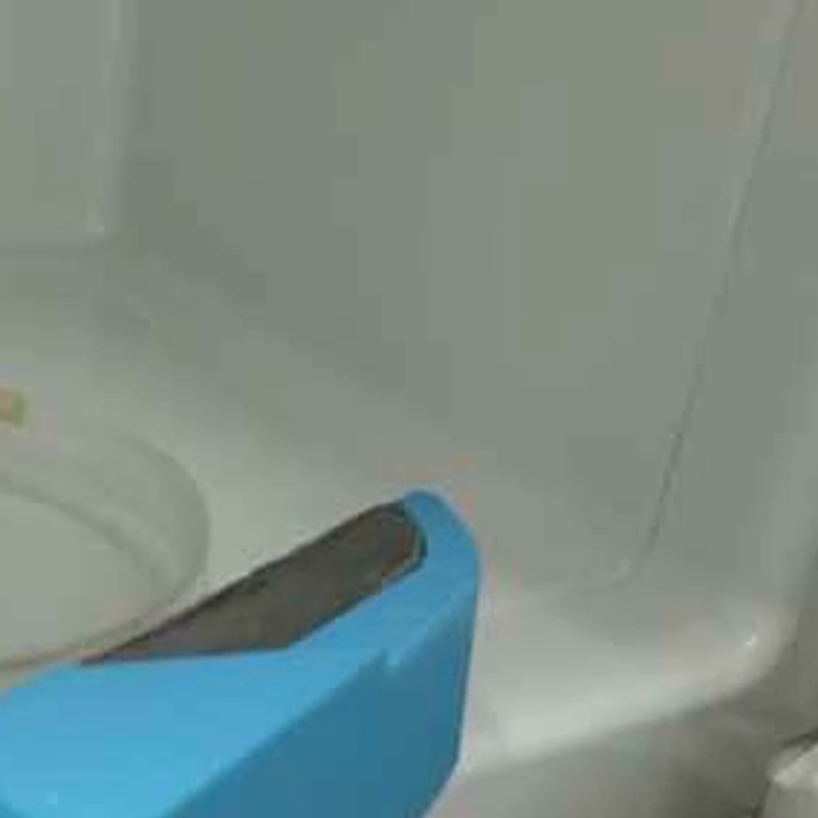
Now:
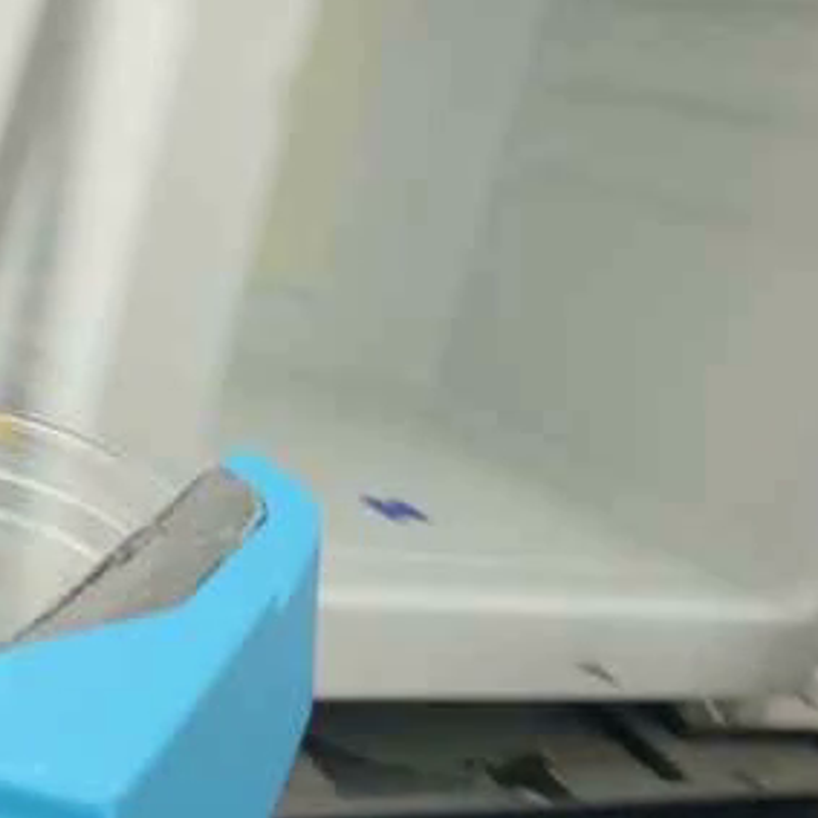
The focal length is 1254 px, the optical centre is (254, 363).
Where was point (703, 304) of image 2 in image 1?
[497, 43]
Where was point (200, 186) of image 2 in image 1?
out of view
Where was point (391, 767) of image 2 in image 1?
out of view
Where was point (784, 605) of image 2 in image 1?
[700, 659]
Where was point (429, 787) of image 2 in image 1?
out of view
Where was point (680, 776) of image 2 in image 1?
out of view
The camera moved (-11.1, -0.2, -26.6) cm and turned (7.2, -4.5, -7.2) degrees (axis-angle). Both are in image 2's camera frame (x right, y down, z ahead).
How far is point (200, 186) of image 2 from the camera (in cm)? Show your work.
Match in image 1: out of view, so can't triangulate
Depth by eye ≈ 31.2 cm
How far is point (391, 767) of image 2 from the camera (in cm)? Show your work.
Match in image 1: out of view, so can't triangulate
Depth by eye ≈ 39.2 cm
